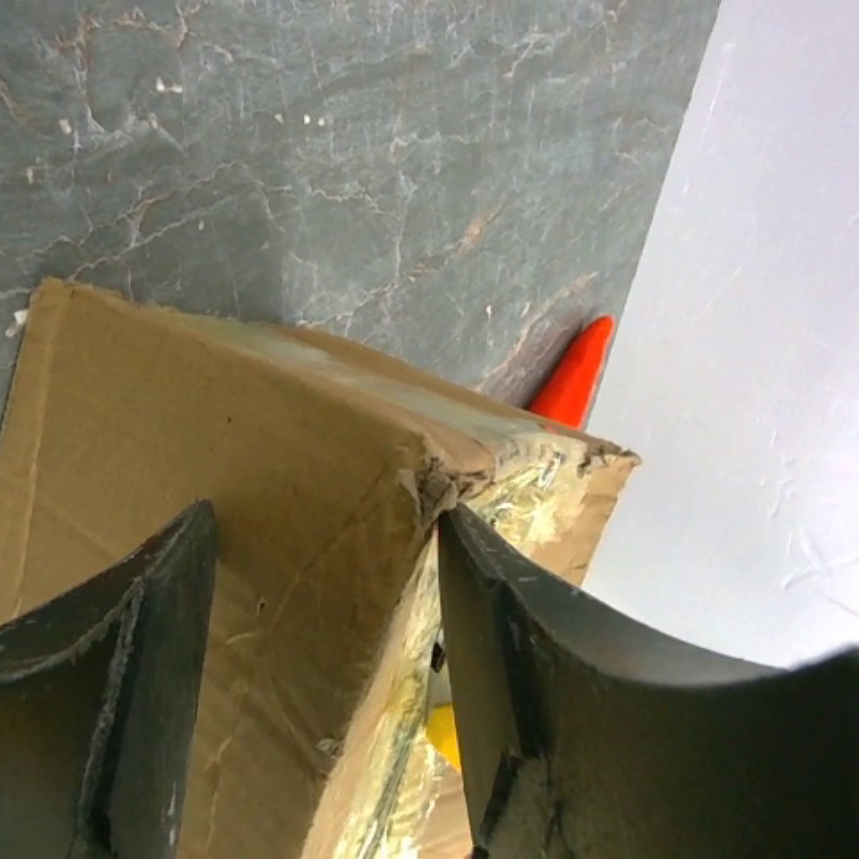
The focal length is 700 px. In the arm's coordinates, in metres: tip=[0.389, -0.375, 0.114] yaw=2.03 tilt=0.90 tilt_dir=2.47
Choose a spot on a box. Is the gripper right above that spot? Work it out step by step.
Box: at (163, 448)
Where the gripper would land: (324, 522)
Error right in the picture ≈ -0.009 m
Error up in the picture ≈ 0.004 m
Picture right, in the arm's axes = (cos(yaw), sin(yaw)) = (cos(2.03), sin(2.03)) = (-0.443, 0.896)
Picture up, in the arm's axes = (-sin(yaw), cos(yaw)) = (-0.896, -0.443)
Move = error right × picture right + error up × picture up = -0.009 × (-0.443, 0.896) + 0.004 × (-0.896, -0.443) = (0.000, -0.010) m
New position = tip + move = (0.389, -0.375) + (0.000, -0.010) = (0.389, -0.385) m
Length of the move = √(0.000² + (-0.010)²) = 0.010 m
Lined up (within 0.02 m)? 0.010 < 0.02, so yes
